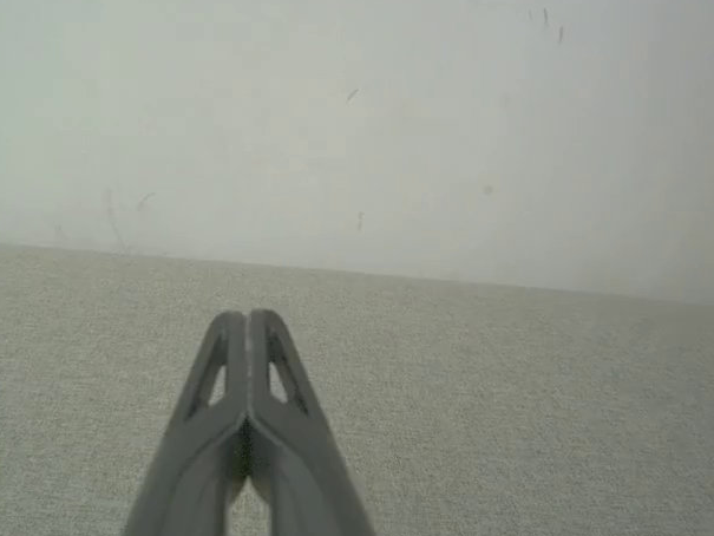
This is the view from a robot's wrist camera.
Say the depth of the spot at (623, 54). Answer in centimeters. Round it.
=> 56
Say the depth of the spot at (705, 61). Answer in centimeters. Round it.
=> 58
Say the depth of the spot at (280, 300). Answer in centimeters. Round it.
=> 39
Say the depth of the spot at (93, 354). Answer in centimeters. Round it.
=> 31
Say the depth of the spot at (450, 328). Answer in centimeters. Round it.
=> 38
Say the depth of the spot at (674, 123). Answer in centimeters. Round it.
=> 60
